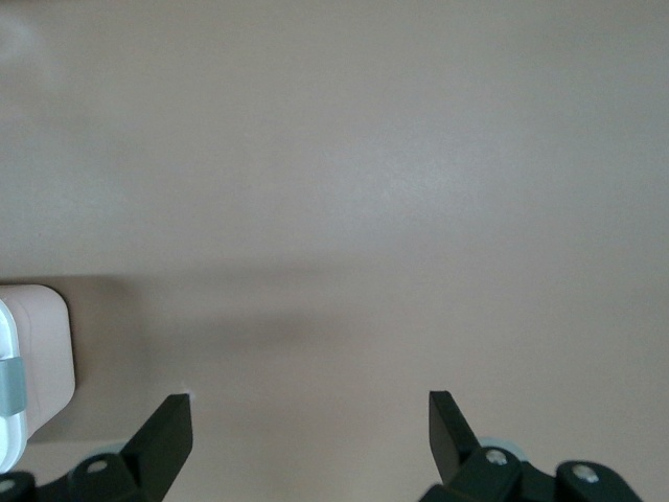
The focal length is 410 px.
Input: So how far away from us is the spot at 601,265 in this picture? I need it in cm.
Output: ~58 cm.
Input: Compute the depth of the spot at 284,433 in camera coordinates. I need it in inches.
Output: ~24 in.
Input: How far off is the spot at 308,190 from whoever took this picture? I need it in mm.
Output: ~585 mm.
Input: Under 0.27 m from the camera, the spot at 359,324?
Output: No.
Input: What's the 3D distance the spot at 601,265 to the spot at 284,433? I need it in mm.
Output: ~534 mm.
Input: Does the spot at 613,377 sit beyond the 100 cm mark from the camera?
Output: No.
